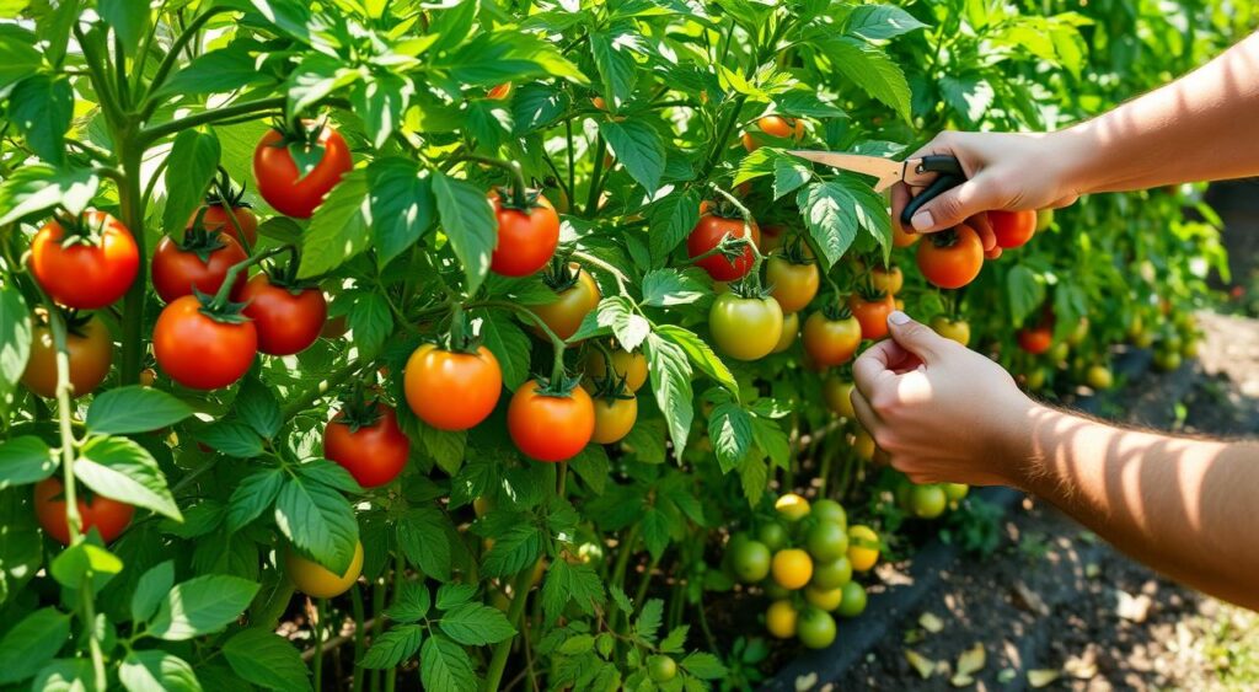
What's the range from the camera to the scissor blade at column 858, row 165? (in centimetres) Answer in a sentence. From the lens, the scissor blade at column 858, row 165 is about 97.0 centimetres away.
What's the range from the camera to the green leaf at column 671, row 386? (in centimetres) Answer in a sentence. From the lens, the green leaf at column 671, row 386 is about 81.7 centimetres away.
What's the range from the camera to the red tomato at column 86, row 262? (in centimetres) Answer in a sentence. From the lens, the red tomato at column 86, row 262 is about 74.9 centimetres away.
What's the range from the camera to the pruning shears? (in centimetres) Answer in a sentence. From the lens, the pruning shears is about 99.5 centimetres away.
